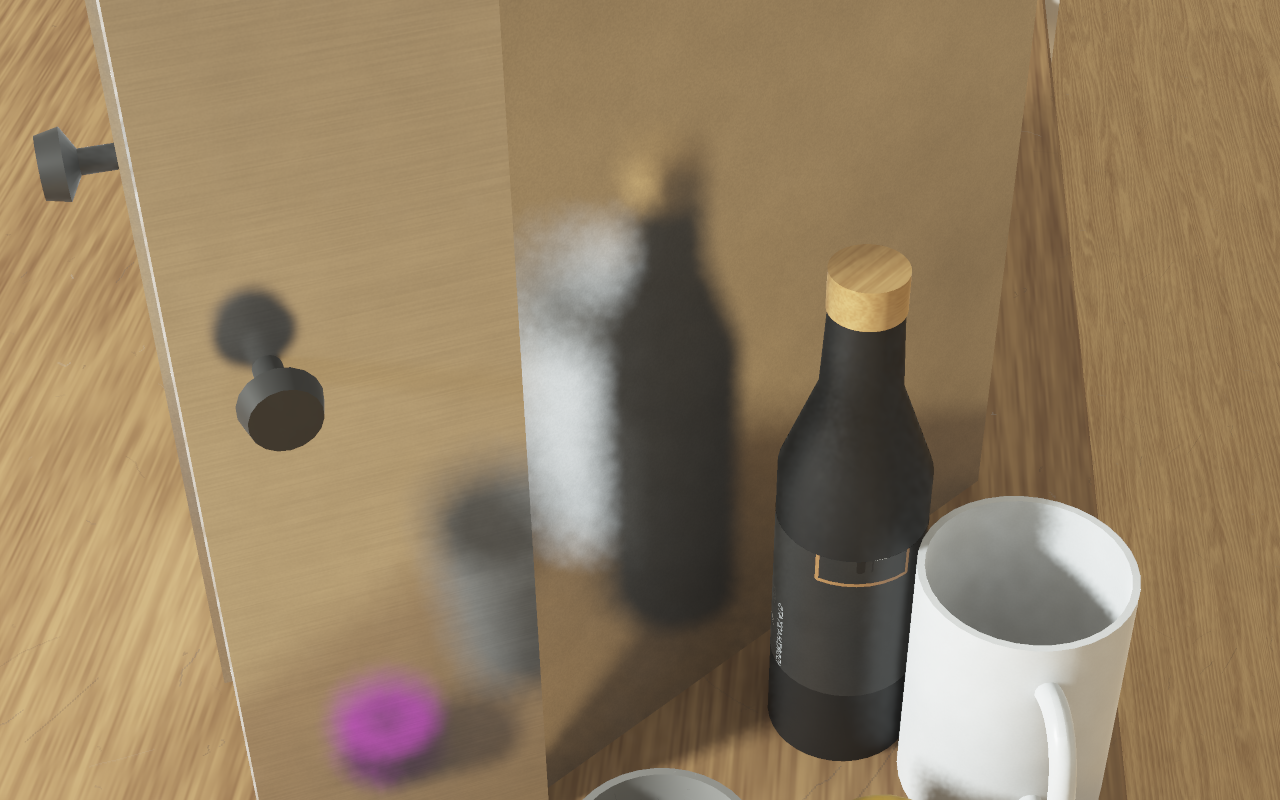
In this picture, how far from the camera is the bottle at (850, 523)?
776 mm.
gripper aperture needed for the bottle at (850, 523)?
58 mm.
